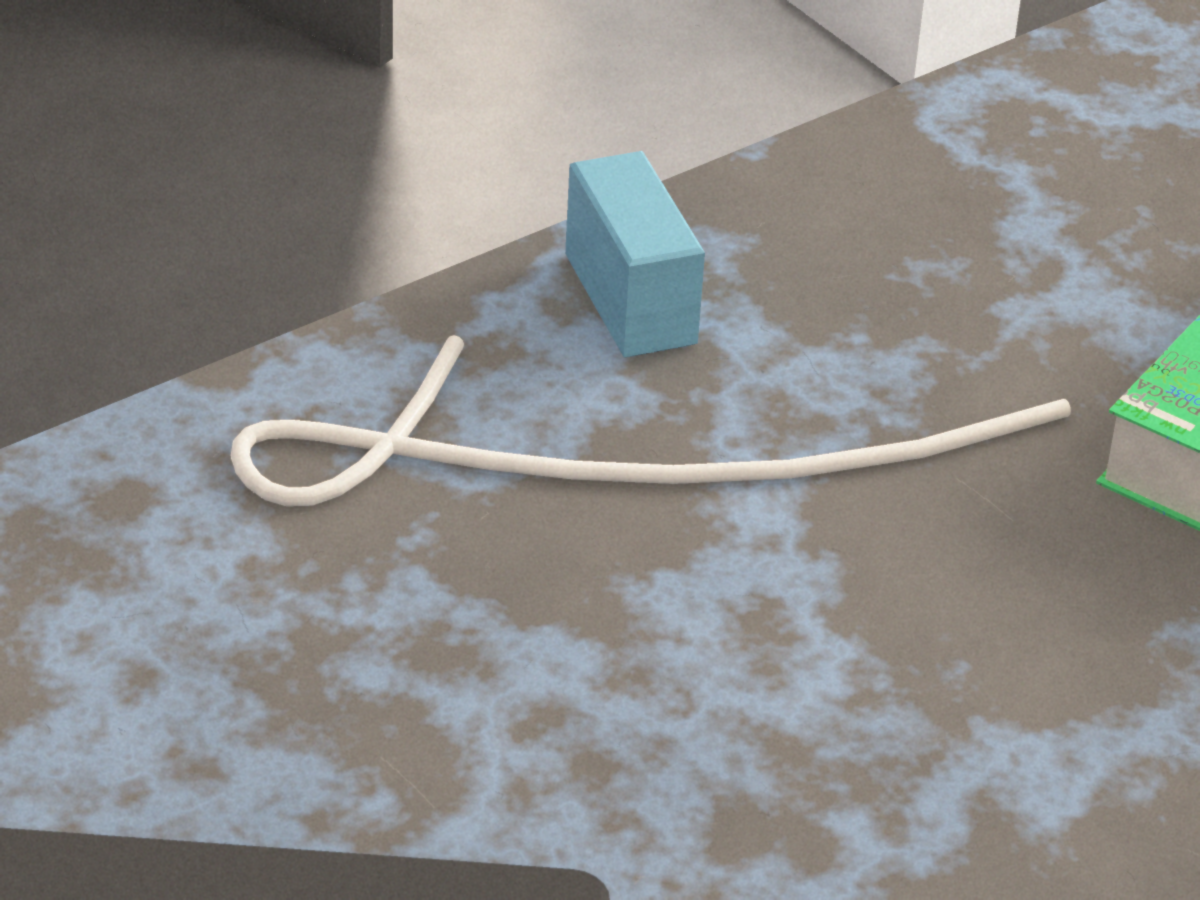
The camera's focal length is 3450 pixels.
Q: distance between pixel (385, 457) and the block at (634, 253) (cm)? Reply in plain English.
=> Approximately 8.7 cm.
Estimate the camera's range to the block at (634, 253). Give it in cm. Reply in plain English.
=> Close to 91.2 cm.
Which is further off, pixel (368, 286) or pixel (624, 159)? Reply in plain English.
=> The more distant is pixel (368, 286).
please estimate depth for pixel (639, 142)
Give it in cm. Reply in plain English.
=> It's about 236.9 cm away.
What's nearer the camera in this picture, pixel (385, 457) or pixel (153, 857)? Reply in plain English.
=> Closer: pixel (153, 857)
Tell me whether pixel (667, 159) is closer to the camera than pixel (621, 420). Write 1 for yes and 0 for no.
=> 0
